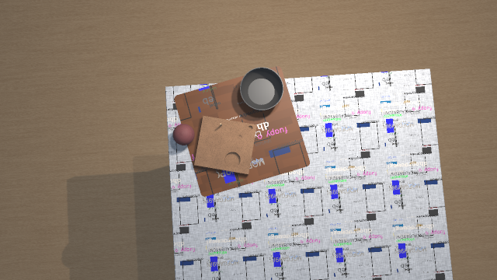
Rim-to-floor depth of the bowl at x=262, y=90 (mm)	45 mm
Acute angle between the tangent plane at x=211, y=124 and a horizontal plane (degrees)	0 degrees
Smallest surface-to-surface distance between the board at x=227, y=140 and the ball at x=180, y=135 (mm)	15 mm
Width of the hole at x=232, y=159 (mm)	49 mm
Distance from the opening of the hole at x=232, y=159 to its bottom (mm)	10 mm
